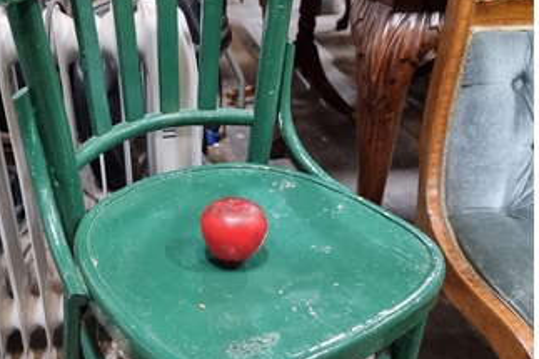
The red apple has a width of 0.074 meters.
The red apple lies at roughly 0.789 meters from the camera.
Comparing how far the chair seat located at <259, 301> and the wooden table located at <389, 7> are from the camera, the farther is the wooden table.
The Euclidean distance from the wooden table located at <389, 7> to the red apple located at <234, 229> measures 0.580 meters.
